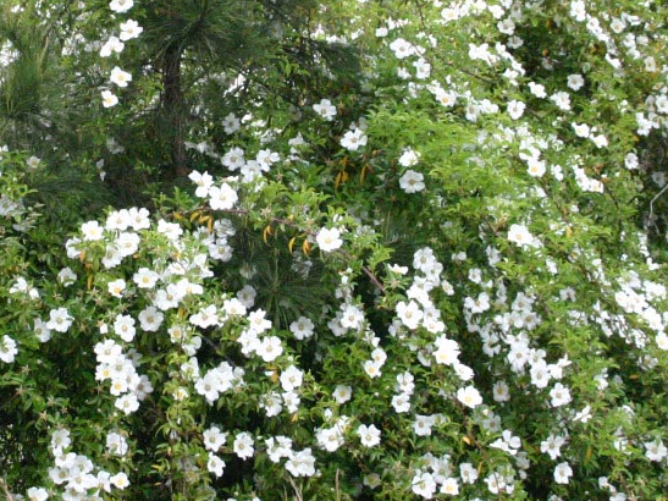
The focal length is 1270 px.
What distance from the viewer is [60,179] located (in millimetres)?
3672

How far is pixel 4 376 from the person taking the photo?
11.3ft

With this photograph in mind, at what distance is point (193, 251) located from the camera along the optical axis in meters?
3.55

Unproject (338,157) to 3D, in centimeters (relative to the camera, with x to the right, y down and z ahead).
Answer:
(1, -32, 426)

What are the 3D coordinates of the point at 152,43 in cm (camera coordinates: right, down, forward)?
(-56, -63, 381)

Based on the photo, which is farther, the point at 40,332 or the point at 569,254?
the point at 569,254

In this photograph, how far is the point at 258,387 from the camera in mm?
3670

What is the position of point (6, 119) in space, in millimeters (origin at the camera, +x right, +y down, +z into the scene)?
(-967, -386, 3663)

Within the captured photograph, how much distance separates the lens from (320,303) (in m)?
3.87

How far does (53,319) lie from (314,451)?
0.91m

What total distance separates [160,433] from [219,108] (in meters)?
1.08

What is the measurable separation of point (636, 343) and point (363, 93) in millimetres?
1247

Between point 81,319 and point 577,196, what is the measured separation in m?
2.09

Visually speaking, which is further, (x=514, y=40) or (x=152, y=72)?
(x=514, y=40)

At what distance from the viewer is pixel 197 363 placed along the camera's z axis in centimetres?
366

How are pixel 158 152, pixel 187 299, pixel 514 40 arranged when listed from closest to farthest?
pixel 187 299
pixel 158 152
pixel 514 40

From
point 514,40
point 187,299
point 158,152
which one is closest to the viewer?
point 187,299

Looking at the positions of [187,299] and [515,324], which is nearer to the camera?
[187,299]

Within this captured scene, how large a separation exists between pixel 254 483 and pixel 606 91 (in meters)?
2.31

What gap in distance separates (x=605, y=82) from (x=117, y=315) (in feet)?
8.36

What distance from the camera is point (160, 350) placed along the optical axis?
3653mm

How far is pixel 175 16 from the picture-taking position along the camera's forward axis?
3.73 metres

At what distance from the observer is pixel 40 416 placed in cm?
350
